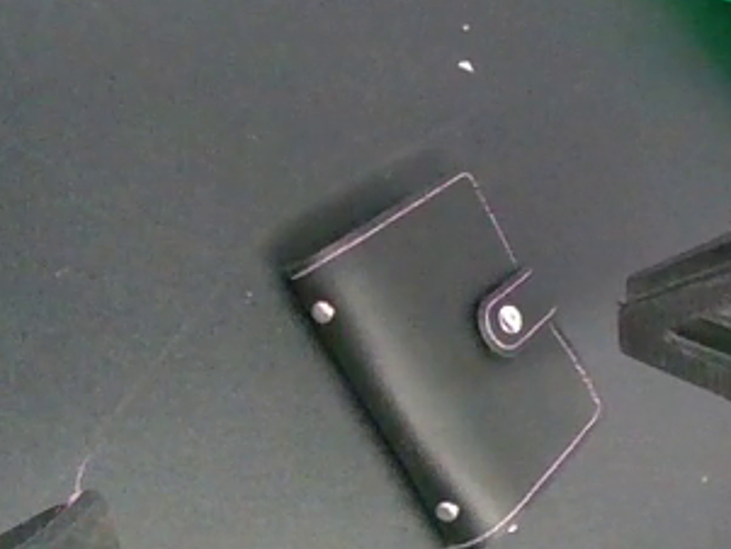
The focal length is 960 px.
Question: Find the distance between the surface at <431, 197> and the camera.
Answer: 0.320 m.

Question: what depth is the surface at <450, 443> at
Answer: 0.304 m.

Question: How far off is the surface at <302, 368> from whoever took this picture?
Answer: 0.297 m.

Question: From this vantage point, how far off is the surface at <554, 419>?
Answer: 0.332 m.

